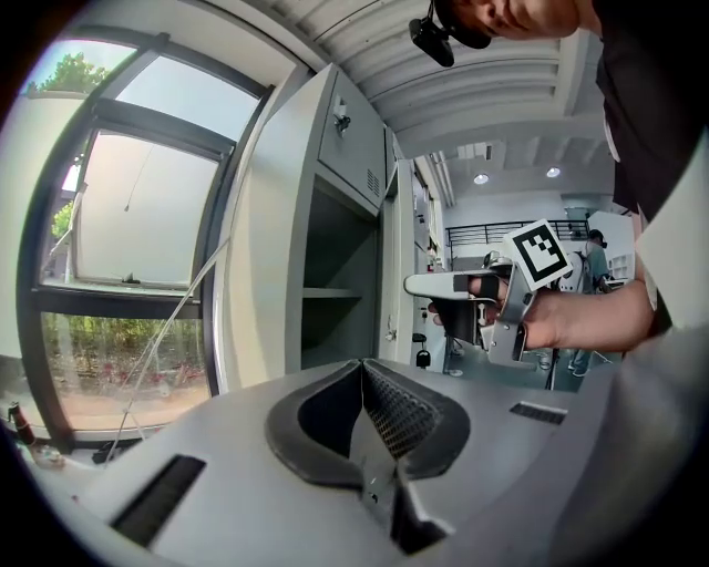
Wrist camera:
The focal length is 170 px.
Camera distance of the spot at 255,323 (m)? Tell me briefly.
The spot at 255,323 has a depth from the camera of 0.298 m.
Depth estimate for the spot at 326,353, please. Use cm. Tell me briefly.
Looking through the camera, the spot at 326,353 is about 54.0 cm away.
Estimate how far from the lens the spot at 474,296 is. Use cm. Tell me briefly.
From the viewpoint of this photo, the spot at 474,296 is 16.0 cm away.
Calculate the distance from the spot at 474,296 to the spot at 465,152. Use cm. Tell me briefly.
Straight-line distance, the spot at 474,296 to the spot at 465,152: 601.9 cm.
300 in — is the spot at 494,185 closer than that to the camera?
yes
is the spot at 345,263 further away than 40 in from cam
no
